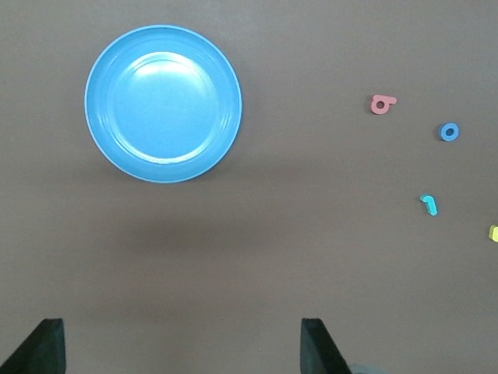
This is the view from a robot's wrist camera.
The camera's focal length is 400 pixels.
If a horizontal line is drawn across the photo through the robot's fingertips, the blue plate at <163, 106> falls above it.
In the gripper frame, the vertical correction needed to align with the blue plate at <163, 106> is 0.120m up.
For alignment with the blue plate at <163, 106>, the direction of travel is left.
